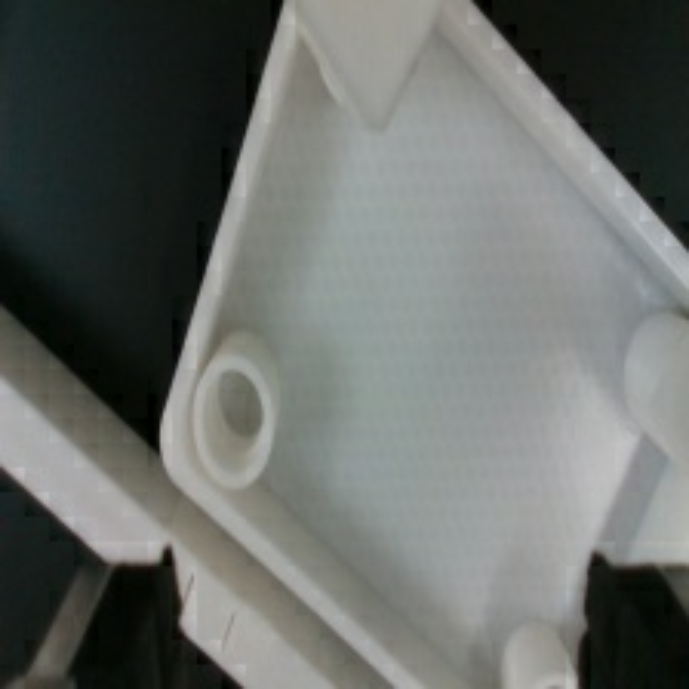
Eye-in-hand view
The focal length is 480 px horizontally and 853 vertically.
How far away does the point at (32, 592) sit from the point where this was shot? -> It's 23.8 cm away.
is the point at (26, 619) behind the point at (539, 103) depth-wise
Write 1 for yes and 0 for no. -> 1
In this picture, how far from the camera is the point at (336, 635)? -> It's roughly 23.4 cm from the lens.
What is the distance between the camera and the point at (545, 238)? -> Roughly 21.9 cm from the viewpoint.
depth of the point at (413, 416) -> Looks like 22.9 cm.
Give the depth of the point at (309, 195) relative to the camera. -> Approximately 21.5 cm.
how far away is the point at (413, 416) from the point at (336, 635) -> Roughly 7.0 cm.
Using depth, how far is the point at (545, 238) from the point at (32, 592)? -> 26.2 cm
